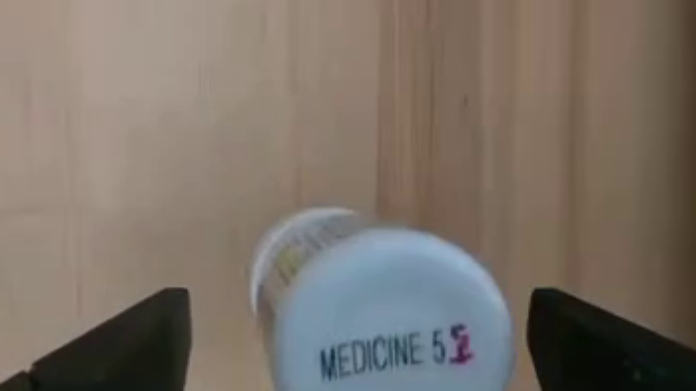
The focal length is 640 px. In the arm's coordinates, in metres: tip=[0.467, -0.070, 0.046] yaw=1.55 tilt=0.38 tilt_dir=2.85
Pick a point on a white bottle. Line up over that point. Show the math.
White bottle: pixel (379, 306)
Going straight down, the gripper lands at: (369, 310)
Offset right in the image: about -0.002 m
Offset up in the image: about 0.004 m
Image right, in the arm's axes = (cos(yaw), sin(yaw)) = (cos(1.55), sin(1.55)) = (0.021, 1.000)
Image up, in the arm's axes = (-sin(yaw), cos(yaw)) = (-1.000, 0.021)
Move = offset right * image right + offset up * image up = -0.002 * (0.021, 1.000) + 0.004 * (-1.000, 0.021) = (-0.004, -0.002) m
New position = tip + move = (0.467, -0.070) + (-0.004, -0.002) = (0.463, -0.072) m
Length of the move = sqrt((-0.004)^2 + (-0.002)^2) = 0.004 m
Lined up to begin with (within 0.02 m)? 0.004 < 0.02, so yes
